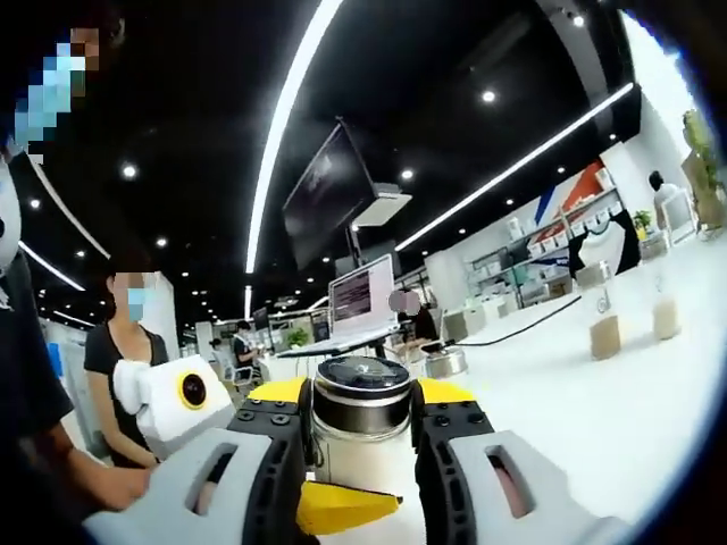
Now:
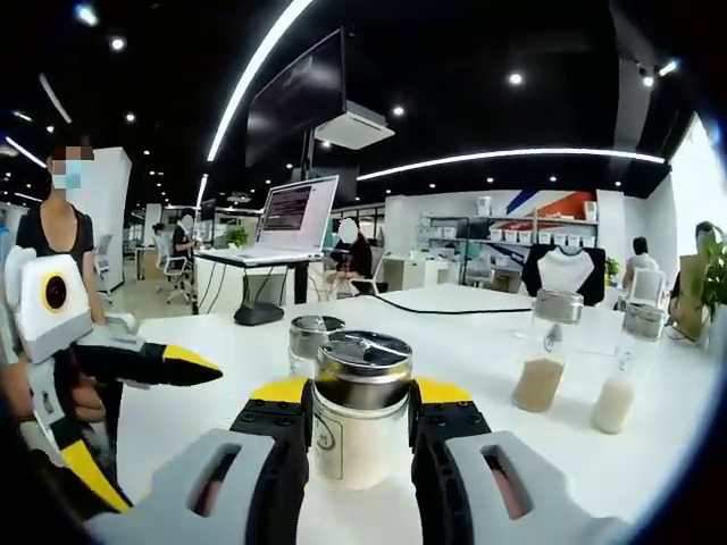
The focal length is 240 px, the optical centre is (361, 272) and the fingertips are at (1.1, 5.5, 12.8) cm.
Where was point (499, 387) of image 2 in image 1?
[579, 358]
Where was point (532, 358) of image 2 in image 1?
[592, 324]
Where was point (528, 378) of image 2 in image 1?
[596, 338]
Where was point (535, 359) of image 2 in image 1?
[595, 323]
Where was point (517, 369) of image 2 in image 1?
[589, 342]
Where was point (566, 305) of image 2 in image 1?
[596, 270]
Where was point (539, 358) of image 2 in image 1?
[597, 321]
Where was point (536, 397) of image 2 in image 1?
[608, 347]
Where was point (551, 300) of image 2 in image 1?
[586, 273]
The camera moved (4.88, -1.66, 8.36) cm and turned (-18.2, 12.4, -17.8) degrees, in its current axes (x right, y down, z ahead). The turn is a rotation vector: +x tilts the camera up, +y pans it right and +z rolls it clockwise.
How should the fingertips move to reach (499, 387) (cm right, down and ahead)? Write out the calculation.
Same point in image 1: (579, 358)
Lens distortion: too large to triangulate
Depth ≈ 22.2 cm
Right of the camera ≈ 16.1 cm
Down from the camera ≈ 13.5 cm
Offset = (right, down, depth) − fingertips = (16.1, 13.5, 22.2) − (1.1, 5.5, 12.8) = (15.0, 8.0, 9.4) cm
Between the fingers? no
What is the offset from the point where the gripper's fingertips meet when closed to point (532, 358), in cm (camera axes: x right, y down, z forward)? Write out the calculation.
Same point in image 1: (592, 324)
Lens distortion: too large to triangulate
Depth ≈ 18.1 cm
Right of the camera ≈ 16.9 cm
Down from the camera ≈ 8.5 cm
Offset = (right, down, depth) − fingertips = (16.9, 8.5, 18.1) − (1.1, 5.5, 12.8) = (15.8, 3.0, 5.3) cm
Between the fingers? no
